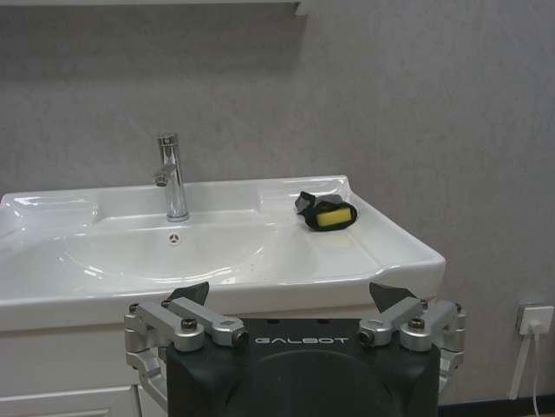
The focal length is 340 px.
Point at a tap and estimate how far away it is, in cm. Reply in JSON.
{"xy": [168, 175], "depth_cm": 65.4}
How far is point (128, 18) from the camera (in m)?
0.713
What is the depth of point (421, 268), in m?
0.404
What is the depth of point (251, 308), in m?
0.396
